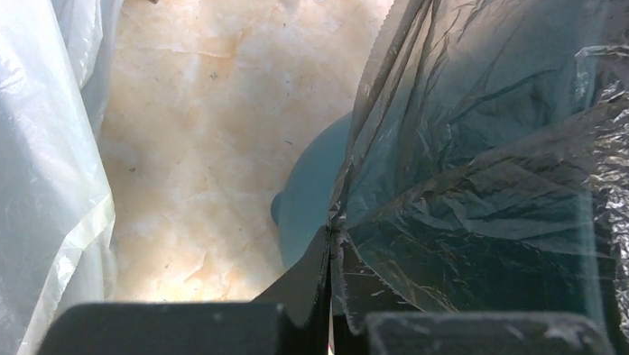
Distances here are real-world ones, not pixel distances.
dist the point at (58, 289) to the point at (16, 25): 102 mm.
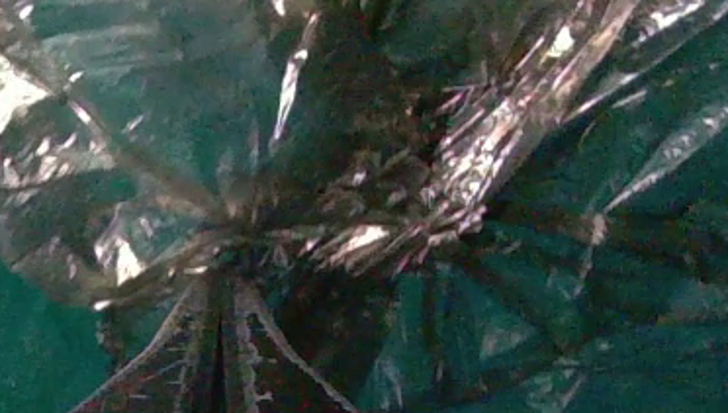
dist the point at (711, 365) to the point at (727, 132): 41 mm.
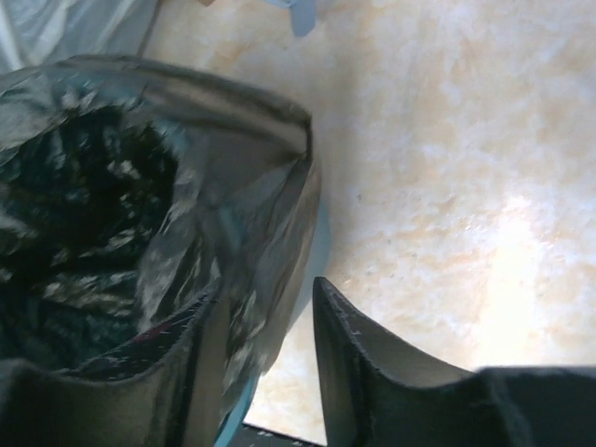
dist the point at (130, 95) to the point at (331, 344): 149 mm.
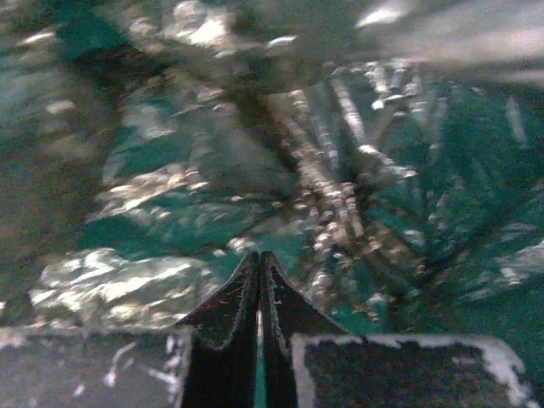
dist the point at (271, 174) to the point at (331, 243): 29 mm.
